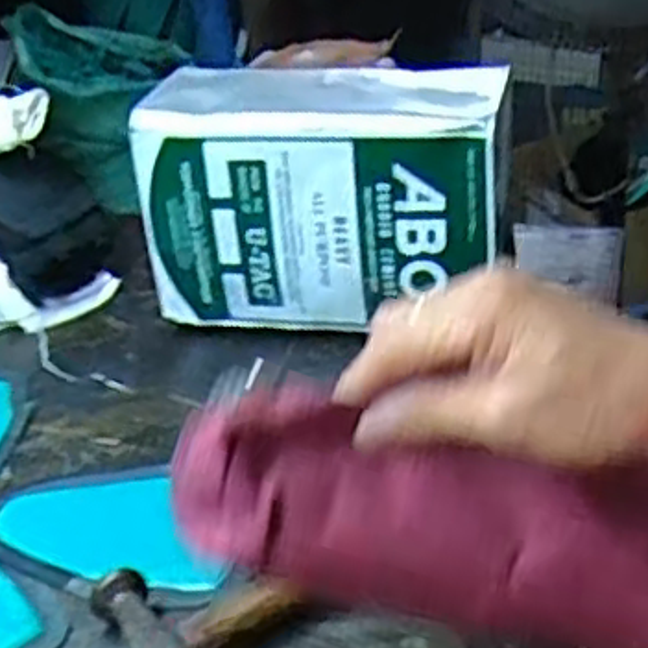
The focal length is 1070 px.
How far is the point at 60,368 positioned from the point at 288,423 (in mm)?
372

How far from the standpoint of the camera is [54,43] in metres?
2.110

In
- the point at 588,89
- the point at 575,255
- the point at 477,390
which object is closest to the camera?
the point at 477,390

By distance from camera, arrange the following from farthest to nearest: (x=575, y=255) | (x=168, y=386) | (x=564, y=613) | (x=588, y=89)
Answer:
(x=588, y=89), (x=575, y=255), (x=168, y=386), (x=564, y=613)

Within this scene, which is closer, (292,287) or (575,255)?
(292,287)

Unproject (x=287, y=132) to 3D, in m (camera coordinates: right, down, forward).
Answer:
(-0.022, -0.116, 0.643)

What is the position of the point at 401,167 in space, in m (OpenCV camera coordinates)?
(0.046, -0.093, 0.630)

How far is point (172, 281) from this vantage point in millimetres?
718

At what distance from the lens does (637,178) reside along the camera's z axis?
177.4cm

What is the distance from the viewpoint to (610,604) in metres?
0.422

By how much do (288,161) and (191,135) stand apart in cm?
6.3

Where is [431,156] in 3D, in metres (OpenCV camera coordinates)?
(0.062, -0.098, 0.623)

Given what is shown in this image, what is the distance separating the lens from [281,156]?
25.48 inches

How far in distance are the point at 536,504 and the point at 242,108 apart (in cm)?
35.9

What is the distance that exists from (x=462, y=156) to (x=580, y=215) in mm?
1451

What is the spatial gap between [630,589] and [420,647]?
105 millimetres

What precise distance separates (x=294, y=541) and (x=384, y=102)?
32.3 cm

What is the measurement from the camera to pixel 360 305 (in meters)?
0.687

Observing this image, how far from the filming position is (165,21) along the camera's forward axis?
2557mm

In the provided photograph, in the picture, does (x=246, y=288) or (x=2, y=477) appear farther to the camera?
(x=246, y=288)

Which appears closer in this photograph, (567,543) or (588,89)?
(567,543)

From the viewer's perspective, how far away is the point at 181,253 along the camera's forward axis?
0.702m

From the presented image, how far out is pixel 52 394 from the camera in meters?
0.693
